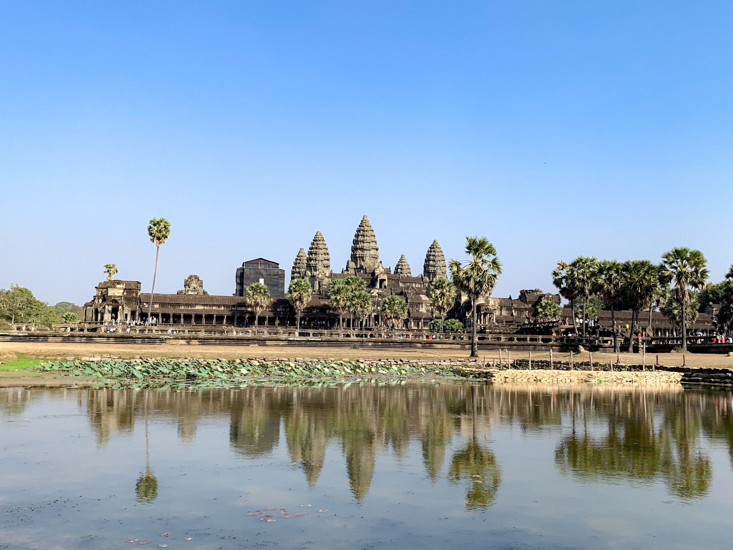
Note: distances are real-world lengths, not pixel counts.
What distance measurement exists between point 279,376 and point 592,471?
26927mm

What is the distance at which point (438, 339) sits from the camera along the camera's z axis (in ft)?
248

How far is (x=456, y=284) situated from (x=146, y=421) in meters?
40.8

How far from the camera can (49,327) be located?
259ft

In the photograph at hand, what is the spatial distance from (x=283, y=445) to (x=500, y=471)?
632 centimetres

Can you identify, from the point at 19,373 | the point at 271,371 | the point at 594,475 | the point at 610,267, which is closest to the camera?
the point at 594,475

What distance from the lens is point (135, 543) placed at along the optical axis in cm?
1109

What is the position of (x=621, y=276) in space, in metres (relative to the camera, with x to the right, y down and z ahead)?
(27.09, 0.11, 70.81)

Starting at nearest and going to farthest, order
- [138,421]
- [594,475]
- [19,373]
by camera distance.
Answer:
[594,475] → [138,421] → [19,373]

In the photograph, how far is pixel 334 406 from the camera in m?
28.0

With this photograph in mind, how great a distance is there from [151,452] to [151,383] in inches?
690

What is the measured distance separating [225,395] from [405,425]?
10482 millimetres

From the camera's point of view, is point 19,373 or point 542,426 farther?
point 19,373

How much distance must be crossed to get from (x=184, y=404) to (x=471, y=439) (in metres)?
12.2

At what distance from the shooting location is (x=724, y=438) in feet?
73.6

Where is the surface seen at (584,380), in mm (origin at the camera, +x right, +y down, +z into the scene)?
(14144, 6817, 43188)

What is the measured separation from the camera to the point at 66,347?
56.2 metres

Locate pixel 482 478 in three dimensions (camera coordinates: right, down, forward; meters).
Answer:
(2.80, 4.93, 16.14)

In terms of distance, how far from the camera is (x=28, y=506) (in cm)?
1281

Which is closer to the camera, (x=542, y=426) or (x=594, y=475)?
(x=594, y=475)

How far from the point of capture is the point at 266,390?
110 ft

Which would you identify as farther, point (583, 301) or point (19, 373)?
point (583, 301)

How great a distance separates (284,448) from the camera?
61.9ft
